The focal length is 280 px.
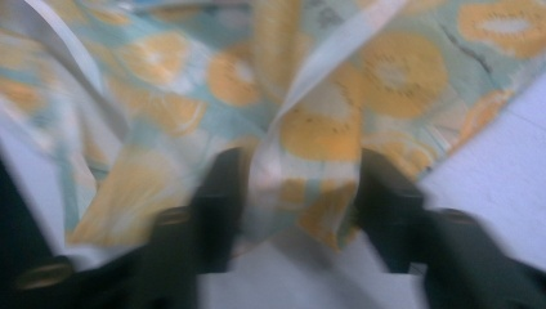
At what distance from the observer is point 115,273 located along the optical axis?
0.210ft

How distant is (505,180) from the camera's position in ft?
0.390

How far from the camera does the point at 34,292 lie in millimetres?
57

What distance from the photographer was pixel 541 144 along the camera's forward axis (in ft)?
0.403

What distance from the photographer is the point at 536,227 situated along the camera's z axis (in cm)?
11.0

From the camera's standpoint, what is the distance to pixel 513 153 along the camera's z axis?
0.123 meters

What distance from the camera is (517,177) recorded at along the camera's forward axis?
119 millimetres

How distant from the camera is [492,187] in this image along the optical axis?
0.118m
